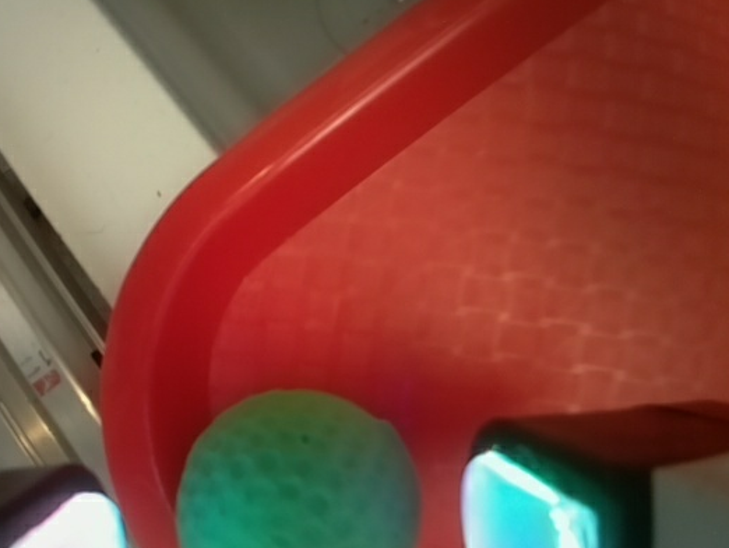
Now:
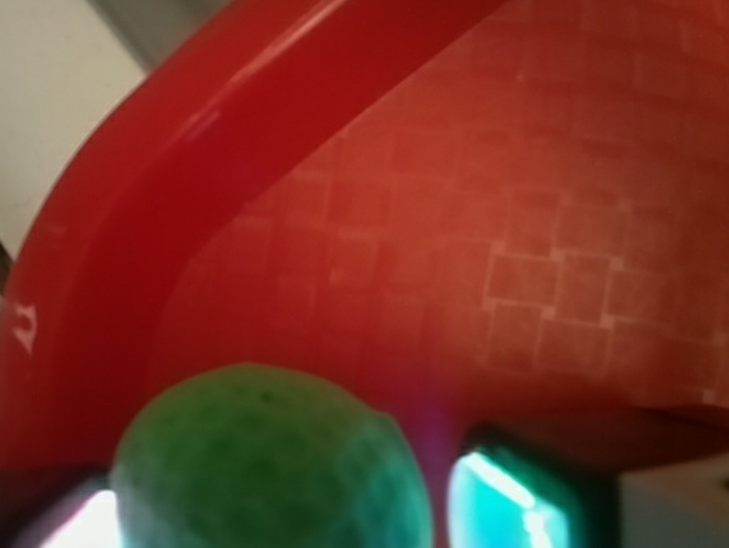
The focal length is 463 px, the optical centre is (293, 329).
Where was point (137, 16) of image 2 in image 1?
[195, 89]
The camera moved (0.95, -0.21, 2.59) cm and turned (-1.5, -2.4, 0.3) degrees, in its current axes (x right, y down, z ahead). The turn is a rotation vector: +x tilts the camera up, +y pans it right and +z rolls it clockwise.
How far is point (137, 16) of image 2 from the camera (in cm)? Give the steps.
Same point in image 1: (195, 89)
Lens distortion: too large to triangulate
Depth by eye ≈ 8.0 cm
